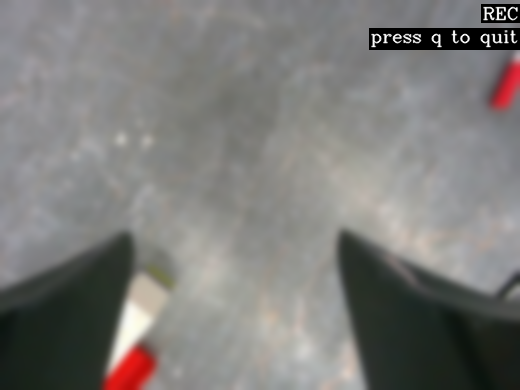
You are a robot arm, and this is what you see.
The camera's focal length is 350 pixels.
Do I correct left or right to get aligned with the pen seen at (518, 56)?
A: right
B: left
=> A
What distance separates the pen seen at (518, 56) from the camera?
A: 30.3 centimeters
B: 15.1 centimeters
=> A
